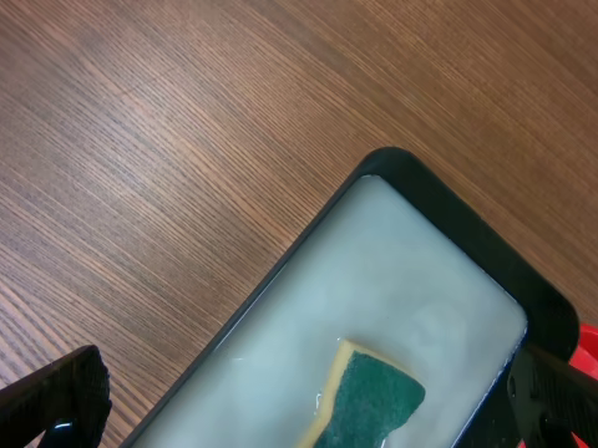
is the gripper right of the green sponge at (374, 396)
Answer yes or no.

no

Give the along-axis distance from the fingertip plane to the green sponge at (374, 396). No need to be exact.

100 millimetres

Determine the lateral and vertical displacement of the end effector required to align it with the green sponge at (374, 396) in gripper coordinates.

39 millimetres to the right, 125 millimetres down

